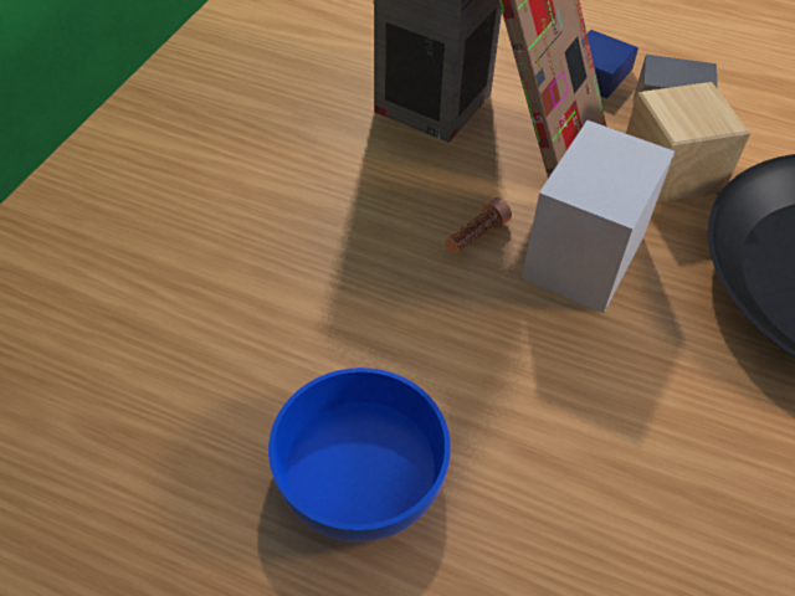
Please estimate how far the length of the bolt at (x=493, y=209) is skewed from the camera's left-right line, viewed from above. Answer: Around 44°.
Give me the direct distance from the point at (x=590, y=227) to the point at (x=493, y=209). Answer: Around 3.0 in.
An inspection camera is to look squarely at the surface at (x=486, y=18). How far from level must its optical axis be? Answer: Around 0°.
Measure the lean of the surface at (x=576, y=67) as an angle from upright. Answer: Around 24°.
